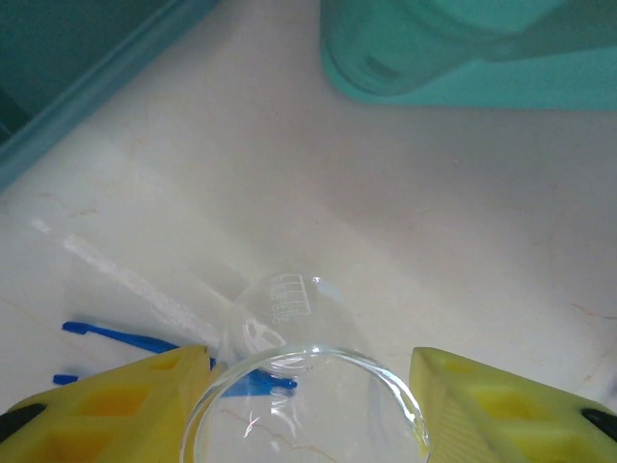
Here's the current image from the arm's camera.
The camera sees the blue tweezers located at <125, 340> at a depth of 16.8 cm.
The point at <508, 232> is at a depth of 18.4 cm.
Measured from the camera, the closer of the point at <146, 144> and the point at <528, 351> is the point at <146, 144>.
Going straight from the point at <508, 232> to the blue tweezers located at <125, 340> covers 18.6 cm.
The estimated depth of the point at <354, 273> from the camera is 17.8 cm.
